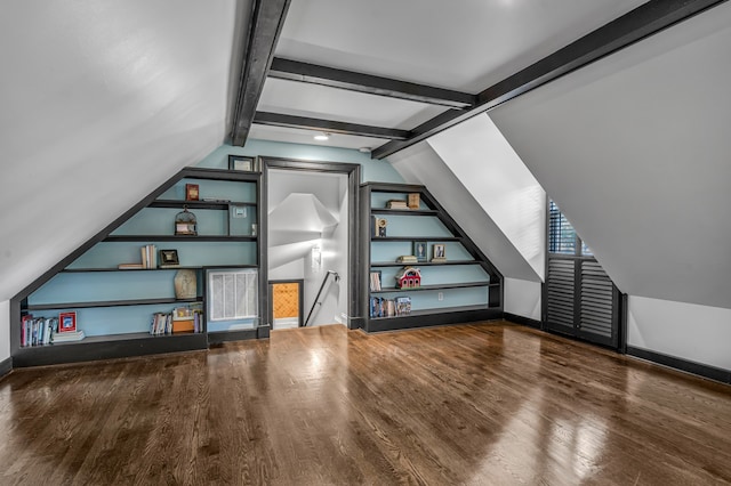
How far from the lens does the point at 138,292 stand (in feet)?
14.1

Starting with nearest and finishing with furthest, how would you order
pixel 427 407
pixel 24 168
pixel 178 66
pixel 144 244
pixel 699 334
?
1. pixel 24 168
2. pixel 178 66
3. pixel 427 407
4. pixel 699 334
5. pixel 144 244

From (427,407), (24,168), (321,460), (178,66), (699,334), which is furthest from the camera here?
(699,334)

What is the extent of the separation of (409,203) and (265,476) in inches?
155

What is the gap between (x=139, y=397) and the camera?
3096mm

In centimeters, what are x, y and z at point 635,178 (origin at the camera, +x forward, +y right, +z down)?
(297, 200, -48)

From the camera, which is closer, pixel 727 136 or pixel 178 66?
pixel 178 66

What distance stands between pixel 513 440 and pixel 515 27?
2461mm

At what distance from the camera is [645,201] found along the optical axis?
307 cm

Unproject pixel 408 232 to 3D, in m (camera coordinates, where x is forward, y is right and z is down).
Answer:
(5.64, 0.60, -0.15)

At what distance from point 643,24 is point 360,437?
2.77 meters

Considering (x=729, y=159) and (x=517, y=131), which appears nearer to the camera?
(x=729, y=159)

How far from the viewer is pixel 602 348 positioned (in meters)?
4.41

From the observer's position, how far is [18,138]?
1326mm

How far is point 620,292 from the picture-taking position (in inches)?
166

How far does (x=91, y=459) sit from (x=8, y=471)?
377 mm

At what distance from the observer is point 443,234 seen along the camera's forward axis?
19.1 ft

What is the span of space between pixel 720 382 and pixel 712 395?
386 mm

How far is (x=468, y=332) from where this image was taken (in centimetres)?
519

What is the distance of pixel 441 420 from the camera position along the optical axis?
8.97ft

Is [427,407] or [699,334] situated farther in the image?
[699,334]

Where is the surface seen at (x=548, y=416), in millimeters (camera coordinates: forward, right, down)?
(2797, 1274, 1211)

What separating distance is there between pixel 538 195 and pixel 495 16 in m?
3.37
